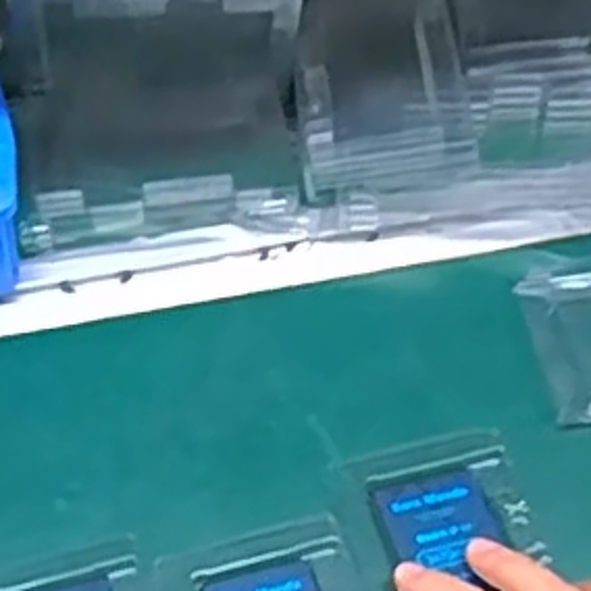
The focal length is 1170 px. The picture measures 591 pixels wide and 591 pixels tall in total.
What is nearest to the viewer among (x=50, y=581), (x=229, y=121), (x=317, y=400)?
(x=50, y=581)

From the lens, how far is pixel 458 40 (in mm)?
580

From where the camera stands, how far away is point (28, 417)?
475 millimetres

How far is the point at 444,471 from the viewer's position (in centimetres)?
47.2

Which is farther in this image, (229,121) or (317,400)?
(229,121)

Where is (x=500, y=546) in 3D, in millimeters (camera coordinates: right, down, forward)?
(76, 93, 443)

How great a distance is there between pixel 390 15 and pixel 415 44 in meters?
0.02

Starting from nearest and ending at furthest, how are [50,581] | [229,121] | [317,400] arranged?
1. [50,581]
2. [317,400]
3. [229,121]

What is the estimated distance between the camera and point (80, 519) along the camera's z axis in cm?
45.0

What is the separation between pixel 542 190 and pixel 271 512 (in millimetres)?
201

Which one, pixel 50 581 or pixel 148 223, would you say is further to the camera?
pixel 148 223

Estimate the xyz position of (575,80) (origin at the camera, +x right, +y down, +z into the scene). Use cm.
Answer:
(12.8, -9.9, 56.8)

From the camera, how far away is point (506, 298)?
20.79 inches

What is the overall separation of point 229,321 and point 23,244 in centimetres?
9.8

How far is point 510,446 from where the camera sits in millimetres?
481

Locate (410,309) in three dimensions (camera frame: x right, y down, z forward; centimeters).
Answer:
(5.0, 0.6, 52.7)

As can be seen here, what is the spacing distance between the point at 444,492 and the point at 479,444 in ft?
0.09

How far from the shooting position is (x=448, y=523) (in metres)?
0.46

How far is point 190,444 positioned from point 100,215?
11.5 cm

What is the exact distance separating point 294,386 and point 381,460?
0.05 m

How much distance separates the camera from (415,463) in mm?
475

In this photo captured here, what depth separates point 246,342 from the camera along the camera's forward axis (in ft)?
1.66
